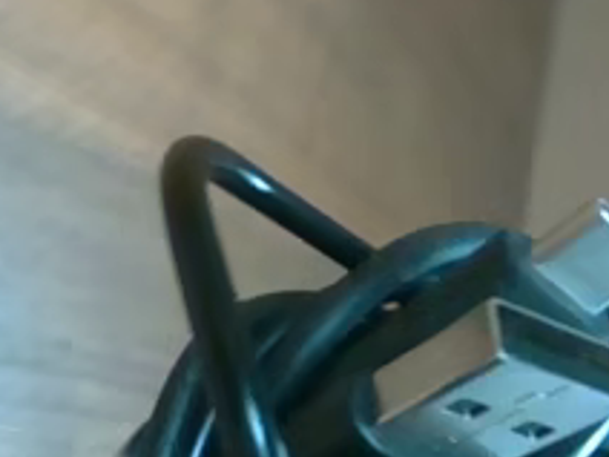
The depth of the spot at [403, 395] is 0.096 m.
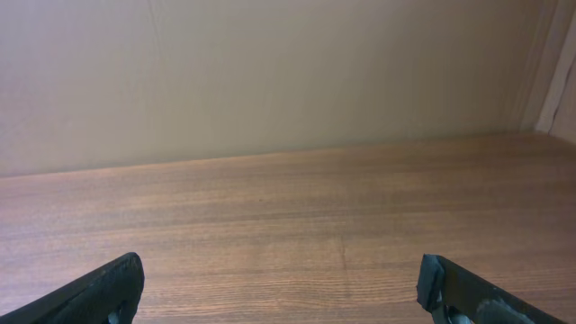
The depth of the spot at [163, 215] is 0.453 m.
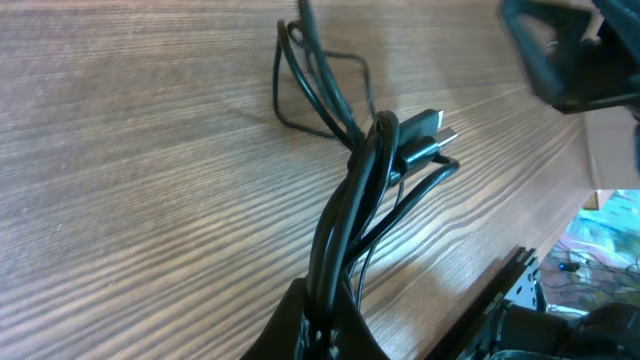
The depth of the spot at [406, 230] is 0.316 m.
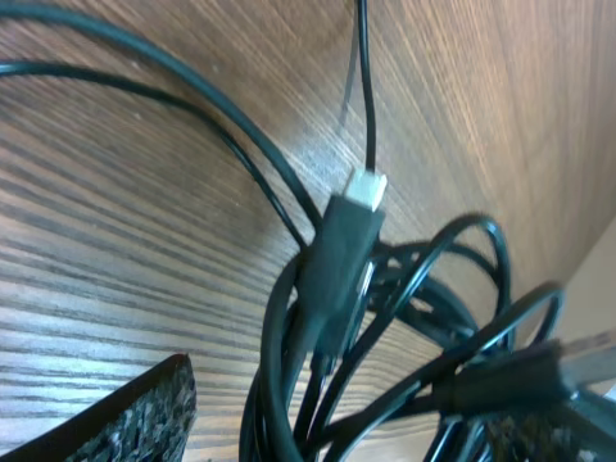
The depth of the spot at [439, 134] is 0.242 m.
